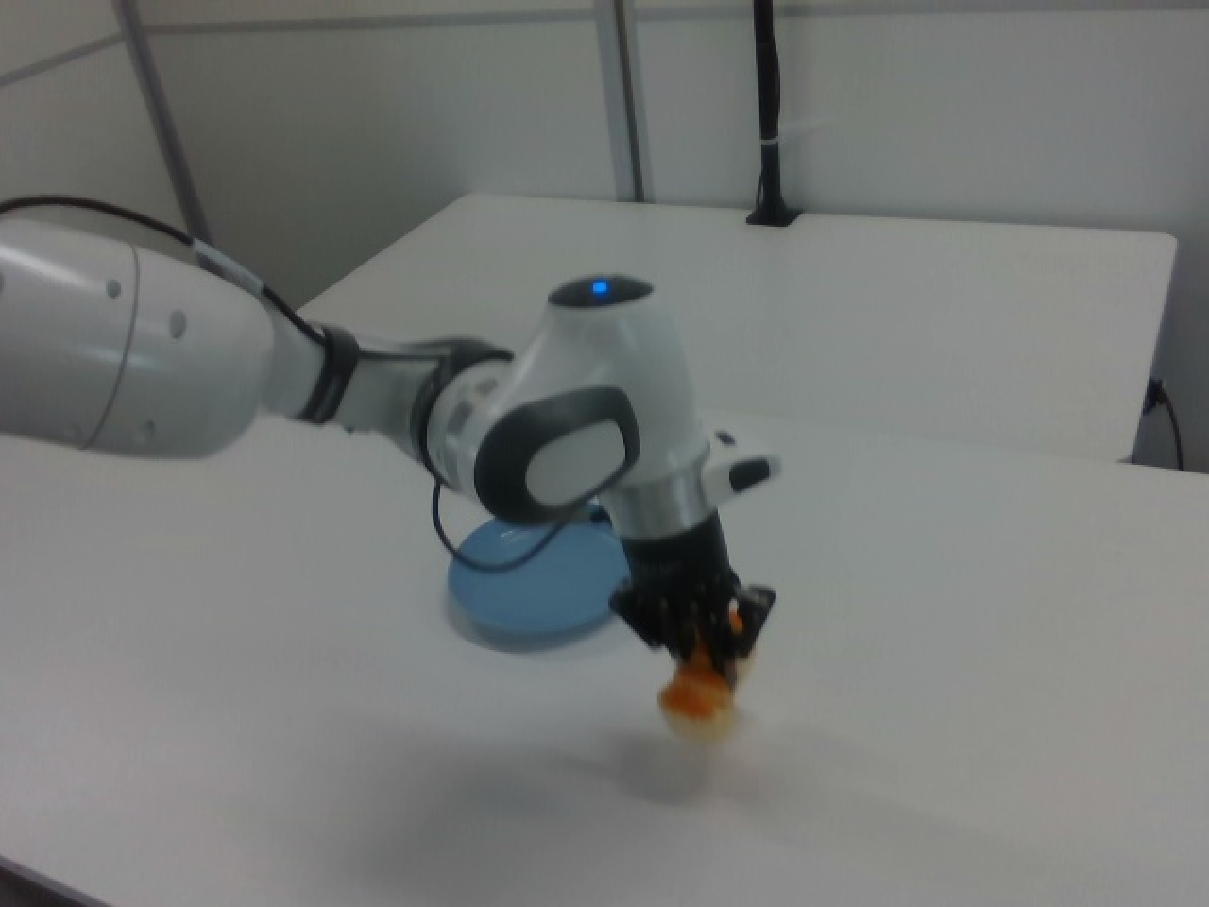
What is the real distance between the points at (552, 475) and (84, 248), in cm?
28.9
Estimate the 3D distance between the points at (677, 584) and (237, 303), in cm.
37.2
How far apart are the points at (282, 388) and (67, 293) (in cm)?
18.0
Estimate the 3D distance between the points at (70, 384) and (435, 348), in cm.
28.5
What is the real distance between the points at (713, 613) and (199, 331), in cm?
43.9
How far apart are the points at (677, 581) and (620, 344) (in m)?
0.192
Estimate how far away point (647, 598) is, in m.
0.875
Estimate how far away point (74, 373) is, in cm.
54.3
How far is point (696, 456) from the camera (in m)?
0.780
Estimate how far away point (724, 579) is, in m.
0.837
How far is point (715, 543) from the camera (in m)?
0.823
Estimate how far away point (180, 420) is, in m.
0.575
